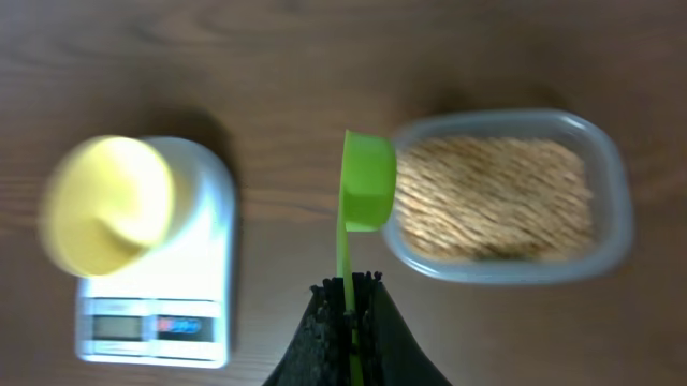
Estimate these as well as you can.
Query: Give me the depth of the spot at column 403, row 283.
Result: approximately 316 mm
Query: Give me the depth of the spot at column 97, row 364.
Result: approximately 354 mm
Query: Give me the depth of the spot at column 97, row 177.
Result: approximately 324 mm
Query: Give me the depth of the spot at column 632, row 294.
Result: approximately 282 mm
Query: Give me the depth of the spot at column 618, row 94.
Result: approximately 315 mm
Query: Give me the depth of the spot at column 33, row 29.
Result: approximately 465 mm
